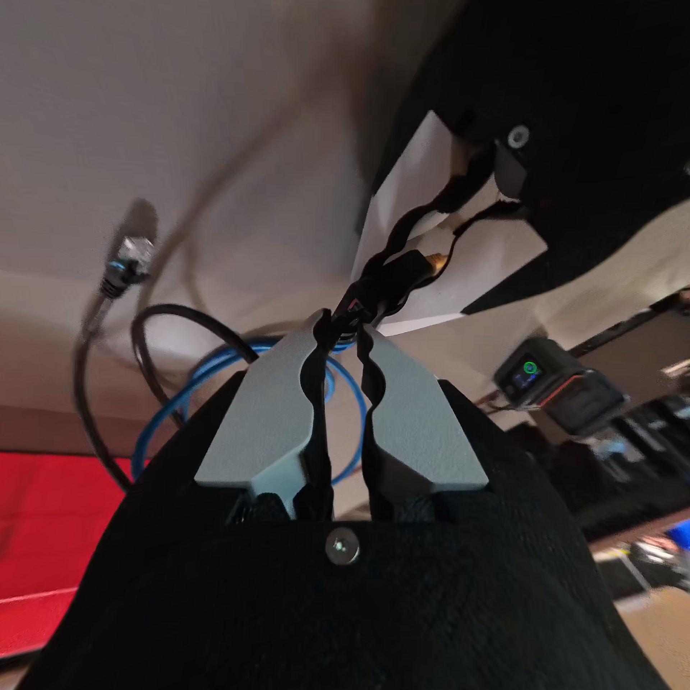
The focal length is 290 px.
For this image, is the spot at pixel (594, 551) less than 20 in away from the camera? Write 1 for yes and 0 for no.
0

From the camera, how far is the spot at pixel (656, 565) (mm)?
1217 mm

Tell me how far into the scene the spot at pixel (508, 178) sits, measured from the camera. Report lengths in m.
0.118 m

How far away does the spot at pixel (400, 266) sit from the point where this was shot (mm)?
158 mm

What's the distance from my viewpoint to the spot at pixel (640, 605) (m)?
1.019 m

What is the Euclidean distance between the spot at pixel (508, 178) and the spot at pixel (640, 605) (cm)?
165.3 cm

